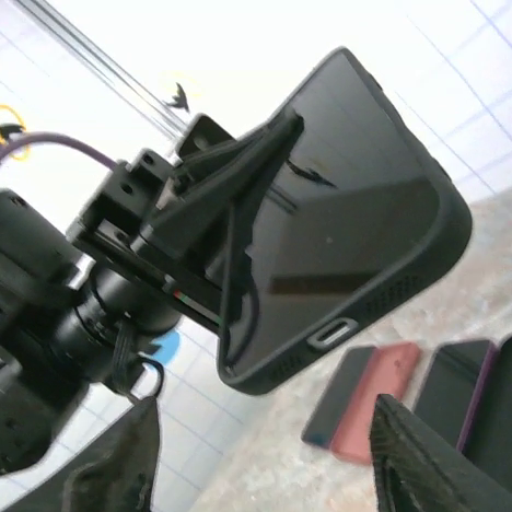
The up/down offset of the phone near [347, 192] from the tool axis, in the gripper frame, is forty millimetres up.
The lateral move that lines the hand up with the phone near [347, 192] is twenty-one millimetres to the right.
